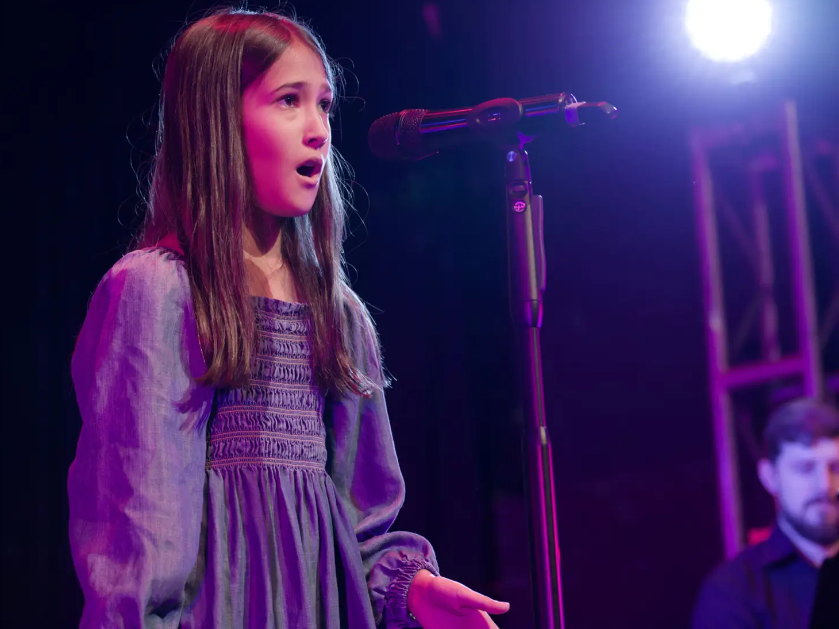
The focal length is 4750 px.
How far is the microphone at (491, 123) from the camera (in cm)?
439.6
